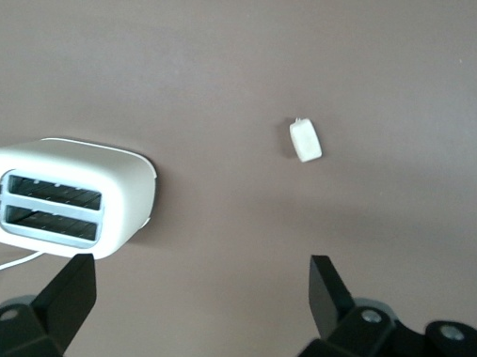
Q: Does the bun at (x=305, y=141) lie on the left-hand or right-hand side of the gripper?
a. right b. left
A: a. right
Q: how far forward must the claw go to be level with the bun at (x=305, y=141)
a. 78.9 centimeters b. 20.4 centimeters c. 155.1 centimeters d. 40.2 centimeters
A: d. 40.2 centimeters
